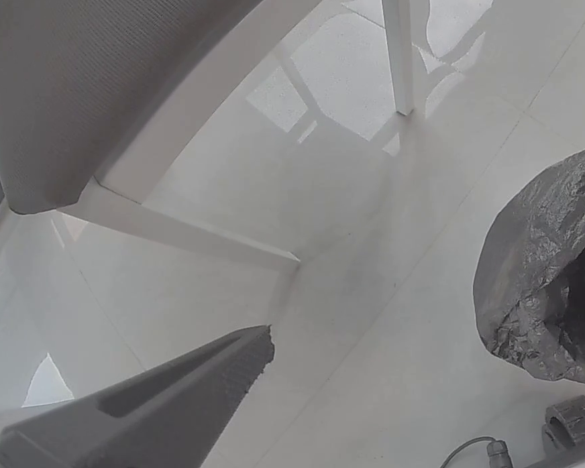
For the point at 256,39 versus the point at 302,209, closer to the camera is the point at 256,39.
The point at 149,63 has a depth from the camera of 170 mm.
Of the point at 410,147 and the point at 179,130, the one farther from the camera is the point at 410,147.
